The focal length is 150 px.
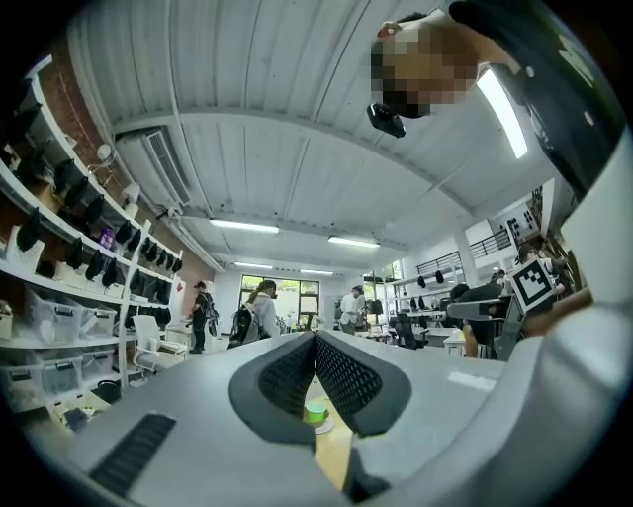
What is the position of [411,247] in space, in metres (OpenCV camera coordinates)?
(2.738, -0.234, 3.696)

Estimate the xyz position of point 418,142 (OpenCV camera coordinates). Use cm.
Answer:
(124.4, -133.9, 128.3)

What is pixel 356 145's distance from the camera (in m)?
1.278

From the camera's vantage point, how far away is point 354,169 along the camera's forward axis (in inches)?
70.92

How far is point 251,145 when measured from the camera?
145.6cm

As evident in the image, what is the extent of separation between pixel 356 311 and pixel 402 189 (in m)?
2.420

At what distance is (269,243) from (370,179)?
290.7 cm

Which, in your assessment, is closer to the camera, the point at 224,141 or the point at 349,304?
the point at 224,141

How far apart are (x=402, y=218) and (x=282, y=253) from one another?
11.174 feet

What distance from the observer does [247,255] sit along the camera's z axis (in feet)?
14.266

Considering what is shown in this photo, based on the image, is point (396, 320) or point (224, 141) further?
point (396, 320)

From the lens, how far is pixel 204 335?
279.1cm

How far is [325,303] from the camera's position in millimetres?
5613

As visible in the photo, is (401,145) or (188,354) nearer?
(401,145)

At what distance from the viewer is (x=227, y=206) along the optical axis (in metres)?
2.486

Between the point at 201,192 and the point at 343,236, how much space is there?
2910 millimetres

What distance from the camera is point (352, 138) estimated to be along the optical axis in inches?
51.63
